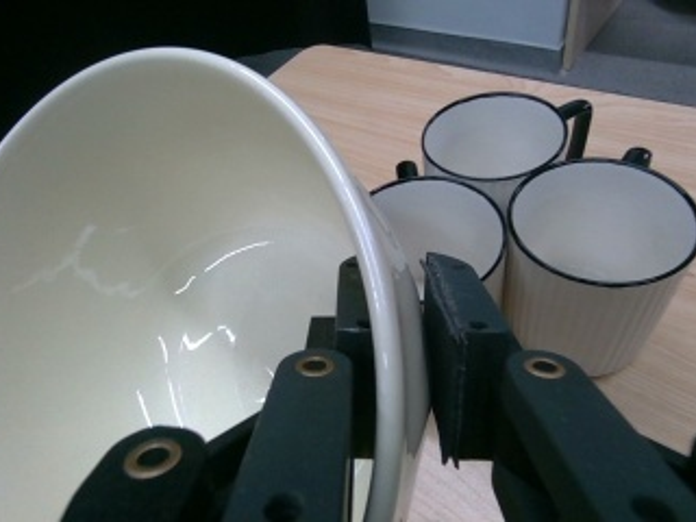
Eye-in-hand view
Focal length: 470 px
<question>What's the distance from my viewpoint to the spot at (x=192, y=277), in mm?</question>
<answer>183 mm</answer>
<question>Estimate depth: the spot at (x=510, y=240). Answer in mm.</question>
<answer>230 mm</answer>
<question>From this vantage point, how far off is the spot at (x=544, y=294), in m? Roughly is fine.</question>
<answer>0.23 m</answer>
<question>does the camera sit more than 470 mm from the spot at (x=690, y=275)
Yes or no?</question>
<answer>no</answer>
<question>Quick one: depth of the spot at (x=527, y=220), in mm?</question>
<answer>257 mm</answer>
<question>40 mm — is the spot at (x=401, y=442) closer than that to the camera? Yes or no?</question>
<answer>no</answer>
